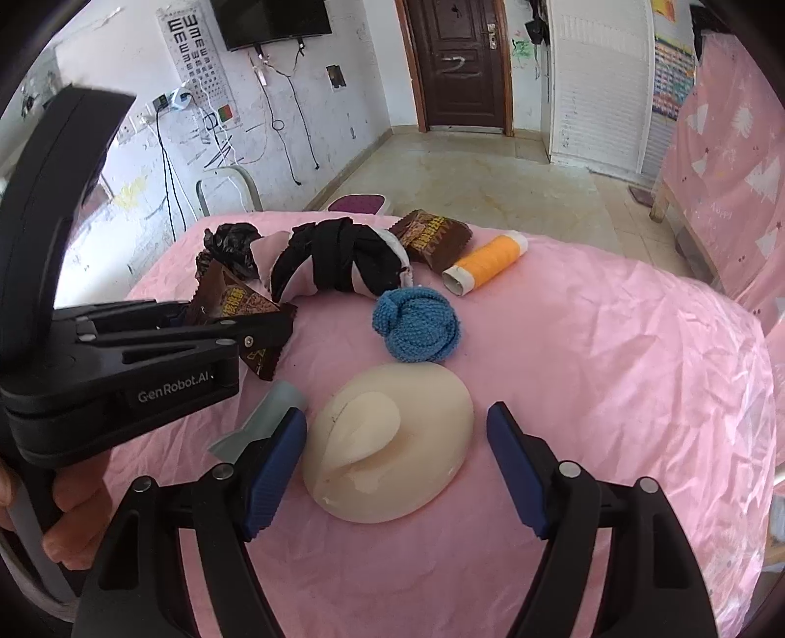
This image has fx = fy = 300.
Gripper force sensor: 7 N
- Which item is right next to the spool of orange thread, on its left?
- A brown wrapped packet is next to the spool.
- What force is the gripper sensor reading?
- 7 N
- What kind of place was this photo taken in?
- It was taken in a room with marked white walls, a tiled floor and a dark brown door.
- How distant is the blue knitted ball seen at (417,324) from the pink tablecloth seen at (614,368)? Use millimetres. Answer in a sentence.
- They're about 95 mm apart.
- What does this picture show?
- A black gripper is held over a pink-covered table with a cream oval object, a blue bundle, a spool of orange thread and brown wrapped packets on it.
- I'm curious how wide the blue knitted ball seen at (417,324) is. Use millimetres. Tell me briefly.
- 38 mm wide.
